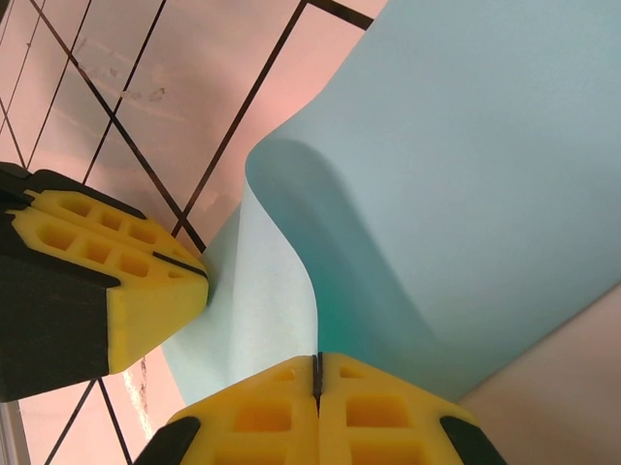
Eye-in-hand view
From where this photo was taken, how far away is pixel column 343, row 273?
Its depth is about 111 mm.
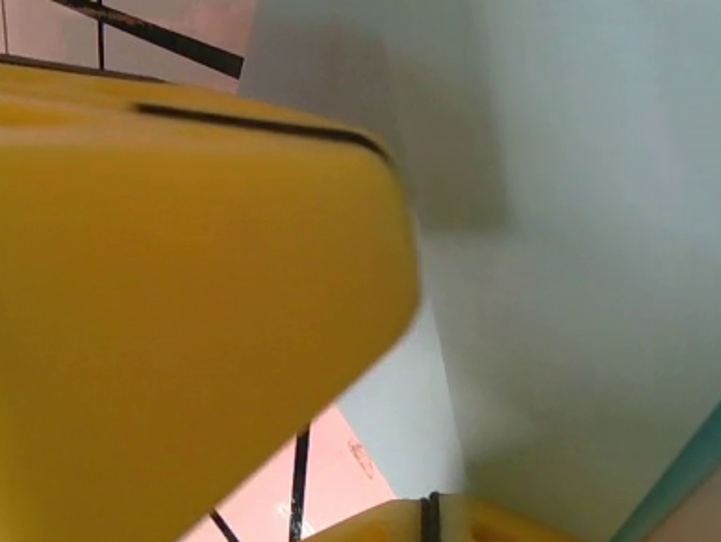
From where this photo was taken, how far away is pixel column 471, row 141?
Its depth is about 84 mm.
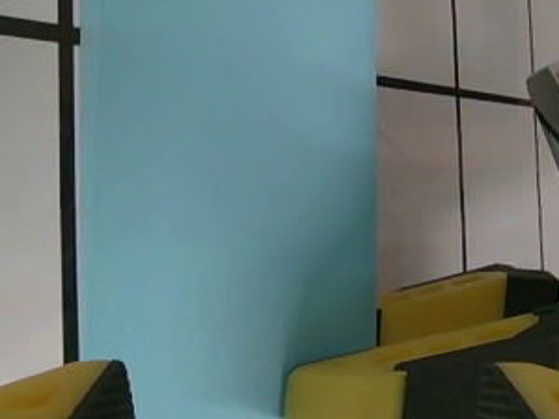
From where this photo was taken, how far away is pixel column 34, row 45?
Its depth is about 149 mm.
